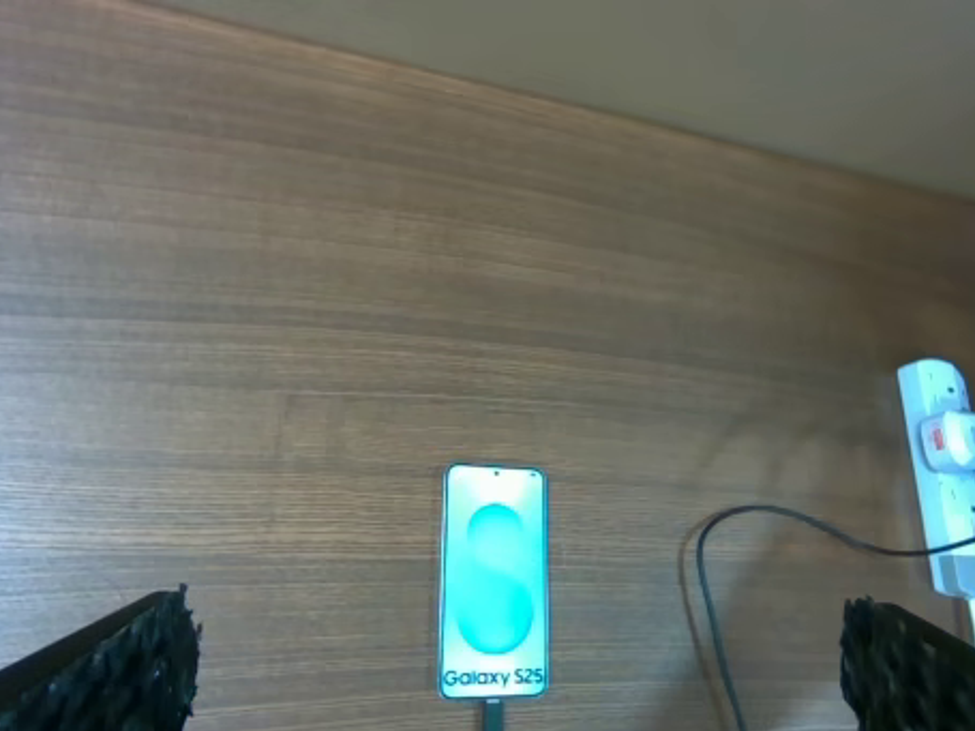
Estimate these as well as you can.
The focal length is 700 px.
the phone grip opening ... 0.071 meters
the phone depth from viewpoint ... 0.465 meters
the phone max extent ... 0.145 meters
